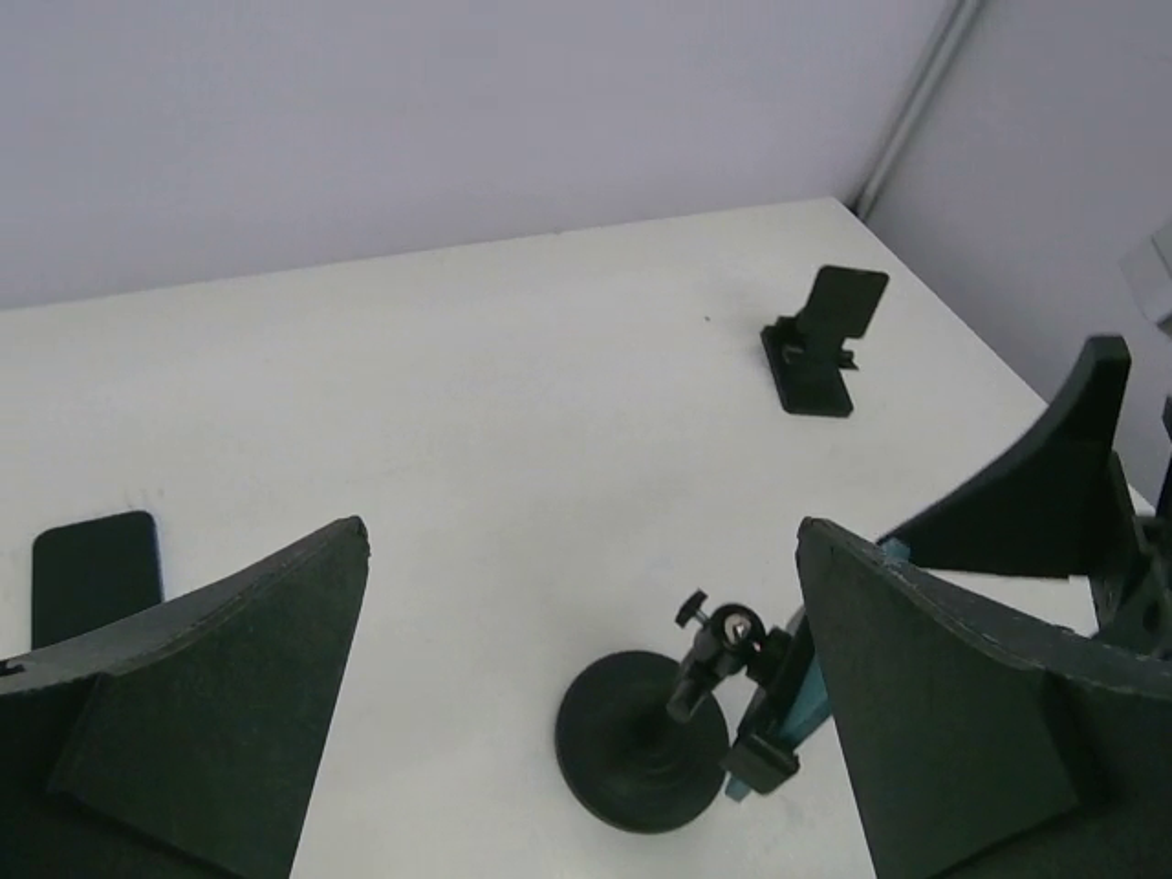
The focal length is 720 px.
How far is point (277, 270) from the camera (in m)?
0.66
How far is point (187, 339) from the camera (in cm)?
59.7
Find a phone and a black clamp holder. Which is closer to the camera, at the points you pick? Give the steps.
Phone: pixel (96, 568), depth: about 46.5 cm
Black clamp holder: pixel (808, 356), depth: about 67.1 cm
Compare the depths: 46.5 < 67.1
Closer: phone
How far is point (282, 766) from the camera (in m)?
0.11
